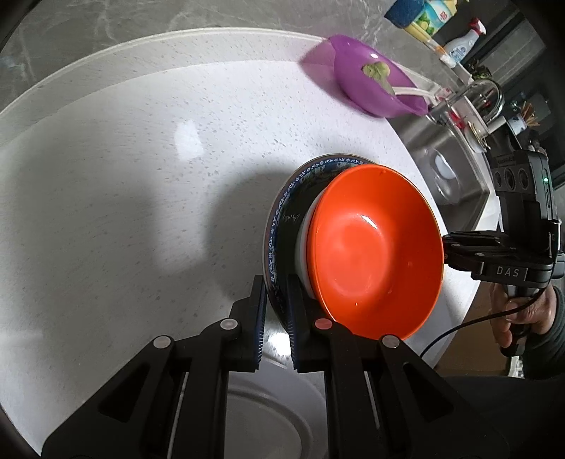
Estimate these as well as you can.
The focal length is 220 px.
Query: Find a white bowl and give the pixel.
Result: (303, 247)
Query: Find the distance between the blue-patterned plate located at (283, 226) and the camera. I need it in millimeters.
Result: 129 mm
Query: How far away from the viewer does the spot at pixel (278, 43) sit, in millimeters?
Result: 253 mm
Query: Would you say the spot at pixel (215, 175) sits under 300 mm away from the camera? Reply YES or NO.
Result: YES
